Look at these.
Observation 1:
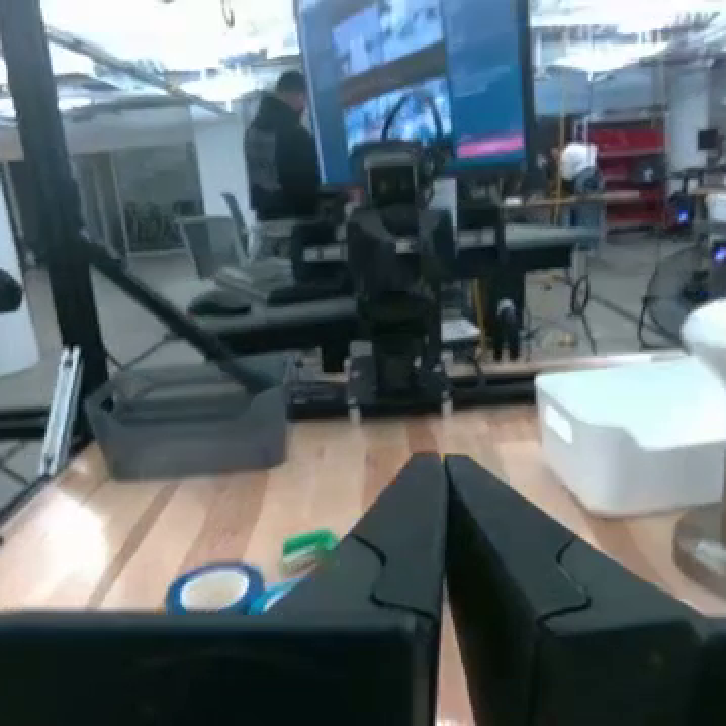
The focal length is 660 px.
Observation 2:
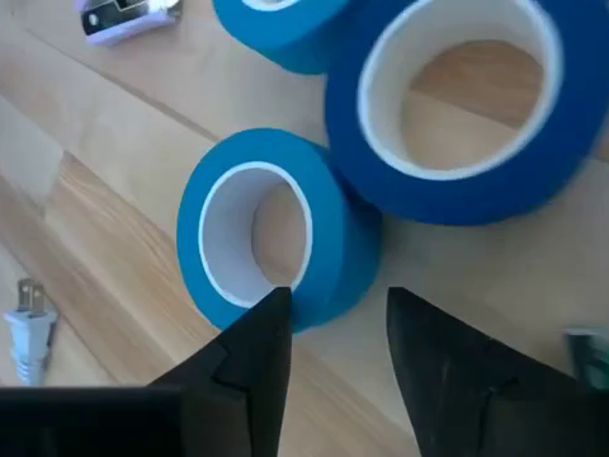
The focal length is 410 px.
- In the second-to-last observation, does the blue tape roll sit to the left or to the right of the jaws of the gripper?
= left
